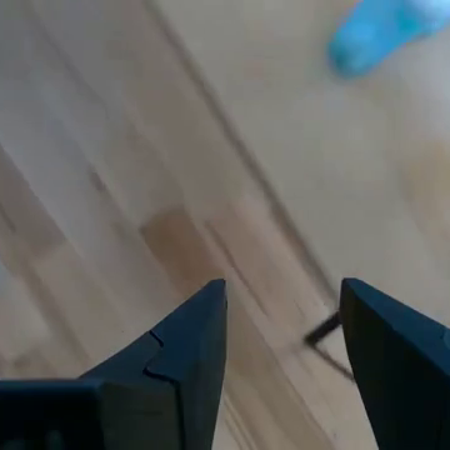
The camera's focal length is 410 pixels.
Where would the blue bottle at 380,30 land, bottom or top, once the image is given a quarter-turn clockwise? bottom
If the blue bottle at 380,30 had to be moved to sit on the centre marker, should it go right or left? left
